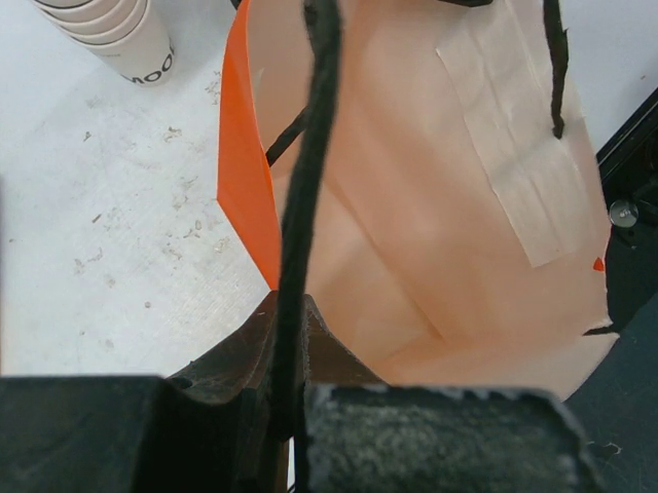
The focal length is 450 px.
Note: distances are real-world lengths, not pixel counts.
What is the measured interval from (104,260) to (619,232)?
1.793ft

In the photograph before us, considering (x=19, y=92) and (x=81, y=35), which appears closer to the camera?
(x=81, y=35)

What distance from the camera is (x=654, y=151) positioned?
462 mm

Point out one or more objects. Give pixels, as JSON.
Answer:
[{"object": "cord", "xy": [307, 154]}, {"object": "bag", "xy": [450, 205]}]

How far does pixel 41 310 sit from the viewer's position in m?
0.460

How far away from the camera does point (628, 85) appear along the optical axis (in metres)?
0.492

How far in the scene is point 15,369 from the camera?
1.493 feet

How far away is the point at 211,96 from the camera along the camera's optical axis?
482 millimetres

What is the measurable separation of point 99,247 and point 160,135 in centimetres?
13.9

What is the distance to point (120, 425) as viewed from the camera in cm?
3.1

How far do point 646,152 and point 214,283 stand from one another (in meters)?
0.468

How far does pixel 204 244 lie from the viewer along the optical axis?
46.9 cm

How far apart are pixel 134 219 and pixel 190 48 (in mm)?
199

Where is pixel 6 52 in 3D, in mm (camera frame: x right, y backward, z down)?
(-363, -481, -219)

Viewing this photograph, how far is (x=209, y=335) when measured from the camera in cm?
46.2

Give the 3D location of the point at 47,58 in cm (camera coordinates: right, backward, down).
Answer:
(-31.6, -48.2, -21.2)

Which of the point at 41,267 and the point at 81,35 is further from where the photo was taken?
the point at 41,267
